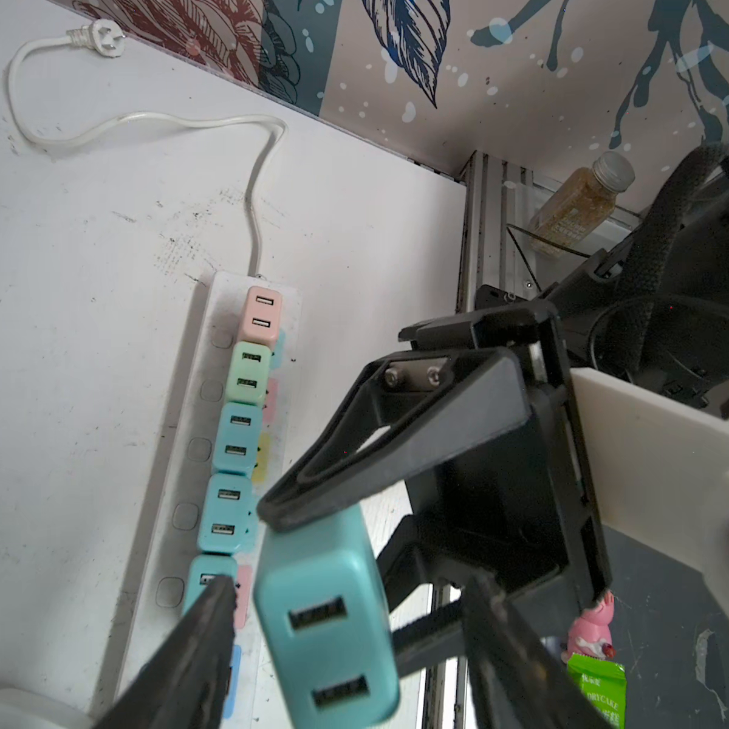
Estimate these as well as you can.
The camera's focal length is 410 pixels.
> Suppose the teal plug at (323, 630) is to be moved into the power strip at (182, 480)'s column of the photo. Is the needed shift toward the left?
yes
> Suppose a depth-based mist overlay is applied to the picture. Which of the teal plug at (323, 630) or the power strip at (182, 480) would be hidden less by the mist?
the teal plug
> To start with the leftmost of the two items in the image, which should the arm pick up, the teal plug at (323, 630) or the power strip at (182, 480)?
the power strip
